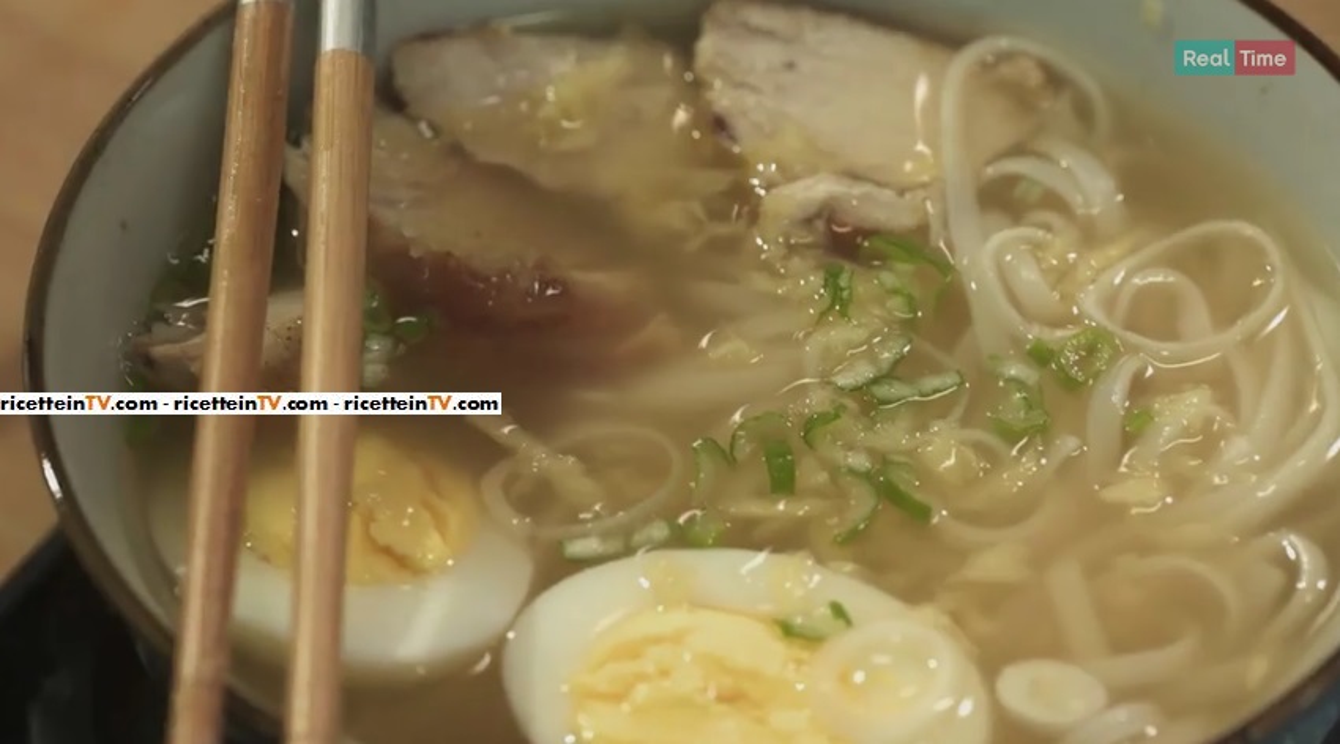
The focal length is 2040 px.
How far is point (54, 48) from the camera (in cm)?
35.4
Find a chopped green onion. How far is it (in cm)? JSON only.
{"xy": [915, 388], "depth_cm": 30.2}
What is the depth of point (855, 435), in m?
0.30
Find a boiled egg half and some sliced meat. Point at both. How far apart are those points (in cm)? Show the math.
Boiled egg half: pixel (390, 561), depth ~ 27.5 cm
Sliced meat: pixel (484, 240), depth ~ 31.1 cm
Gap across the image ~ 4.7 cm
Depth gap = 31.1 - 27.5 = 3.6 cm
Total distance = sqrt(gap across the image**2 + depth gap**2) = sqrt(4.7**2 + 3.6**2) = 5.9 cm
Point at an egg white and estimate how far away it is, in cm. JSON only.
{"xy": [383, 610], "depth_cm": 27.1}
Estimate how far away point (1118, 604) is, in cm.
28.8
